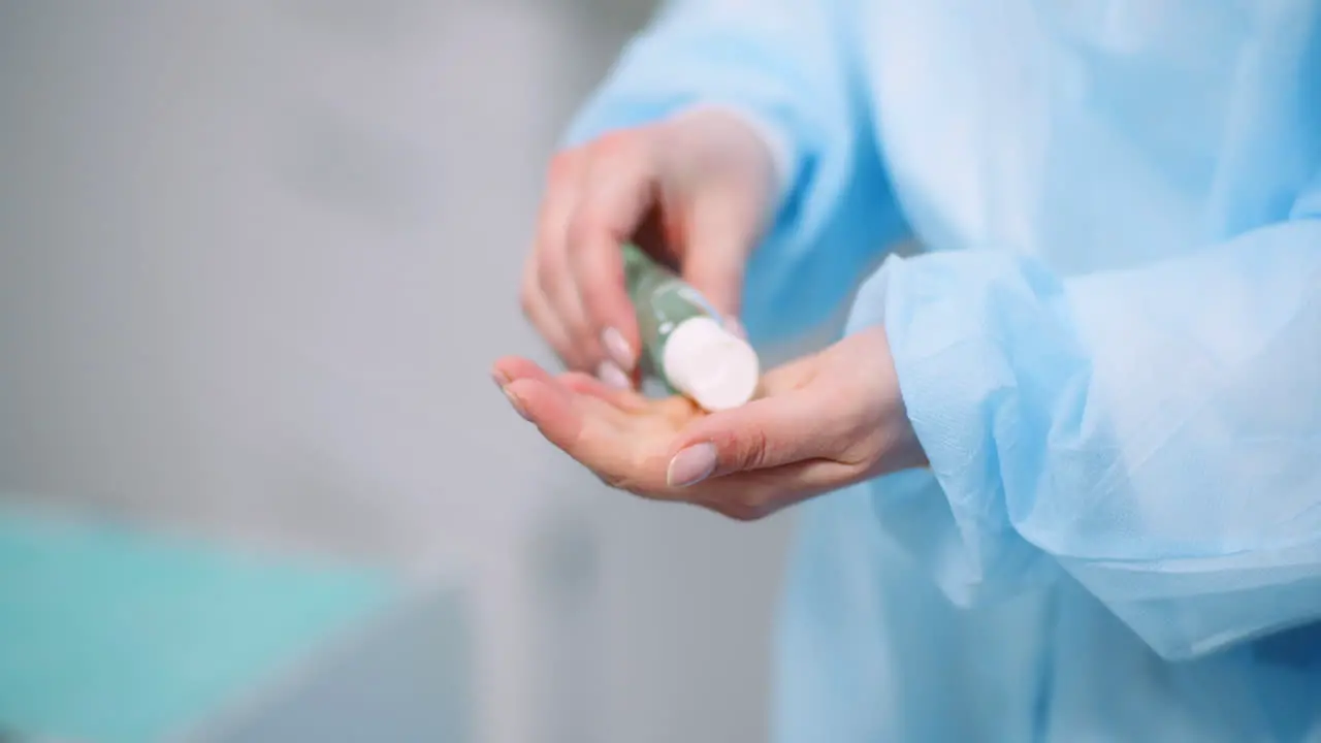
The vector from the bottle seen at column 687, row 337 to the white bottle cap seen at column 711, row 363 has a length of 2 cm.
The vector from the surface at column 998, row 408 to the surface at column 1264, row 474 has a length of 9 cm.
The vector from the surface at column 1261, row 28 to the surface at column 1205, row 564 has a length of 20 cm.
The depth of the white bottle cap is 56 cm.
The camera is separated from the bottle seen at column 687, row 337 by 57 cm.
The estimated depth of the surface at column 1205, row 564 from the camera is 48 cm.
